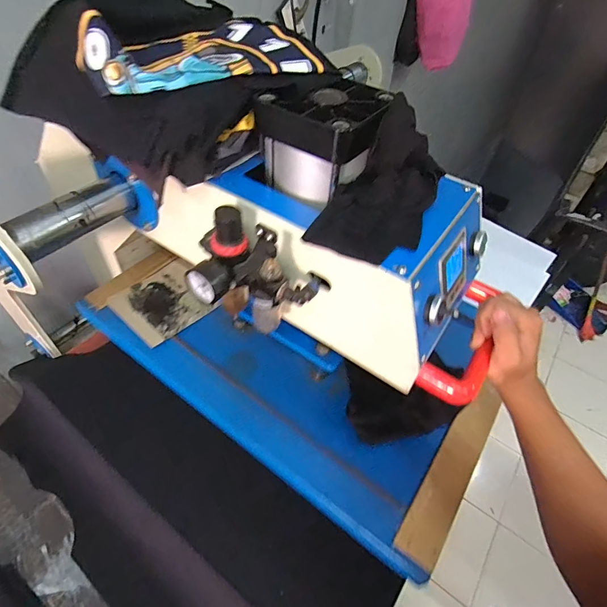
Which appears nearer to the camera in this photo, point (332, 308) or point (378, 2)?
point (332, 308)

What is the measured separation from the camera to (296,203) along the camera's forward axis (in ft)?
1.287

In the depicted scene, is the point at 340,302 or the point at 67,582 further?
the point at 67,582

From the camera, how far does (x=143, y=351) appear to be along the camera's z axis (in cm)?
57.1

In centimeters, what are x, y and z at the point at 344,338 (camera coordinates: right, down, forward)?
(4.8, 4.1, 44.3)

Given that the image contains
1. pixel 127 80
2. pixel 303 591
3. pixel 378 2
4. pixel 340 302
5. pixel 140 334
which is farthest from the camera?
pixel 378 2

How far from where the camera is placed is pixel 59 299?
0.897m

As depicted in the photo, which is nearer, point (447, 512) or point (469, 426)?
point (447, 512)

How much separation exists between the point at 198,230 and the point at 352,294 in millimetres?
201

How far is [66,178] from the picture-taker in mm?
644

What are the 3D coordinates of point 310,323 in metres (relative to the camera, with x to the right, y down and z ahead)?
(0.008, 0.023, 0.453)

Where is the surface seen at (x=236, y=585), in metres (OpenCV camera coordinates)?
(-0.082, 0.346, 0.467)

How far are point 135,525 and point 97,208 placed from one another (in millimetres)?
433

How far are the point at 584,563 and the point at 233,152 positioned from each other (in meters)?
0.543

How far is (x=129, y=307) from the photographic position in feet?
1.996

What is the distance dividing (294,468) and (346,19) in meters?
1.362

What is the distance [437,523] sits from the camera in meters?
0.445

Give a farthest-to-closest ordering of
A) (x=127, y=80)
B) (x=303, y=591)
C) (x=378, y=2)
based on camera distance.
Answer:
1. (x=378, y=2)
2. (x=303, y=591)
3. (x=127, y=80)

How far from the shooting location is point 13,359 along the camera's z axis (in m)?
0.836

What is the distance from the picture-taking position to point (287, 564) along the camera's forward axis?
1.667ft

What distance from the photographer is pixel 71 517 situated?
0.574m

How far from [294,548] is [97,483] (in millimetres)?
310

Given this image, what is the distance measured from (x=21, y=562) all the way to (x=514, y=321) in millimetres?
712
